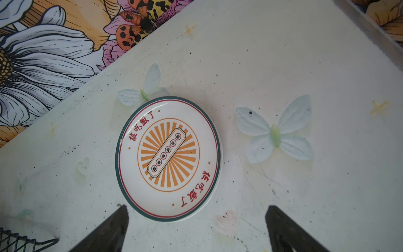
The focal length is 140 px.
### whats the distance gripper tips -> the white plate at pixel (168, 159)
5.8 inches.

